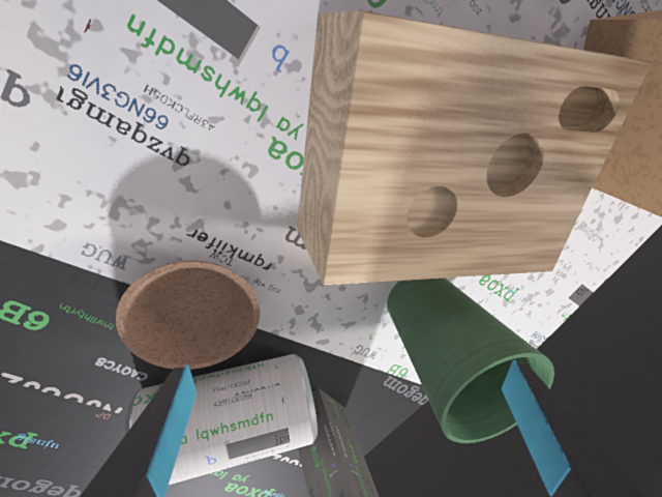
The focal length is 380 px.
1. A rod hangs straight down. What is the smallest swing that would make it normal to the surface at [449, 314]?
84°
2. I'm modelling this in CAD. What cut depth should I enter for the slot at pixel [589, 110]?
0.5 inches
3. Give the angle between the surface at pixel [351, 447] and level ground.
90°
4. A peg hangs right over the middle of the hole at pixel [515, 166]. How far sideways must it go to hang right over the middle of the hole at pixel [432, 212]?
2.0 inches
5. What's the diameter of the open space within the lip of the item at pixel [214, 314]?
3.0 inches
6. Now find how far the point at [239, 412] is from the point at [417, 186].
7.3 inches
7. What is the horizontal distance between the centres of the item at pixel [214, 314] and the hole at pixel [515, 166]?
8.0 inches
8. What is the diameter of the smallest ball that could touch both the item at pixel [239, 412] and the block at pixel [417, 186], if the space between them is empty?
3.8 inches
